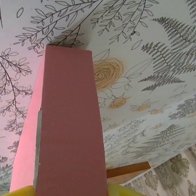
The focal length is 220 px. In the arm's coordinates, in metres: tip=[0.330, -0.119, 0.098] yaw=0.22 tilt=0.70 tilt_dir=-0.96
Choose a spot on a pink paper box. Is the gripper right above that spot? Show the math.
Pink paper box: at (67, 147)
Spot straight below the gripper: (26, 54)
Gap right in the picture ≈ 0.004 m
Gap up in the picture ≈ 0.014 m (measured in the arm's xy plane; from this camera angle, the point appears below the landing spot)
Picture right, in the arm's axes = (cos(yaw), sin(yaw)) = (cos(0.22), sin(0.22)) = (0.976, 0.218)
Picture up, in the arm's axes = (-sin(yaw), cos(yaw)) = (-0.218, 0.976)
Move = gap right * picture right + gap up * picture up = 0.004 * (0.976, 0.218) + 0.014 * (-0.218, 0.976) = (0.001, 0.015) m
New position = tip + move = (0.330, -0.119) + (0.001, 0.015) = (0.331, -0.104) m
Distance to move = sqrt(0.001^2 + 0.015^2) = 0.015 m
Lined up (within 0.02 m)? 0.015 < 0.02, so yes
